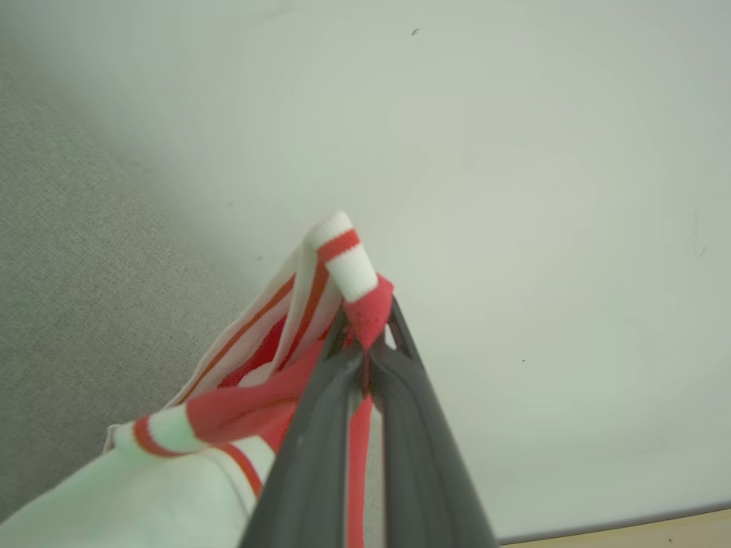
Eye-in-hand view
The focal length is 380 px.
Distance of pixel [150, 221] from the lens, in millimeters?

approx. 280 mm

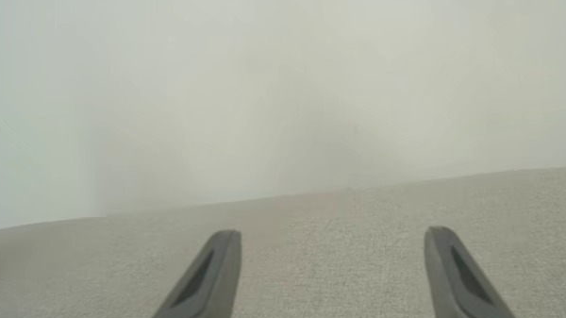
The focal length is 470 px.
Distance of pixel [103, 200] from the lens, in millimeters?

approx. 812 mm

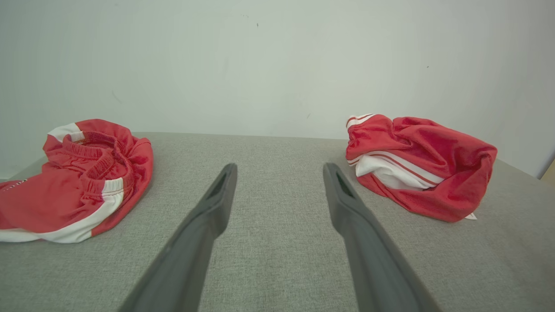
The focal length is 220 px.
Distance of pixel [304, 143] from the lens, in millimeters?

approx. 452 mm

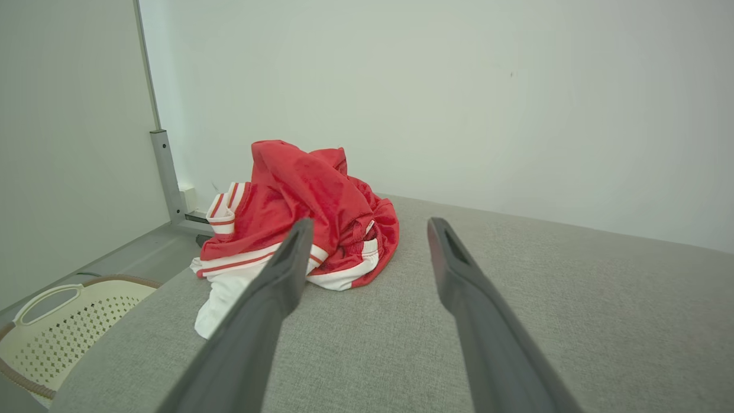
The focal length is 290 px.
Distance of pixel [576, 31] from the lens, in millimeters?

approx. 540 mm

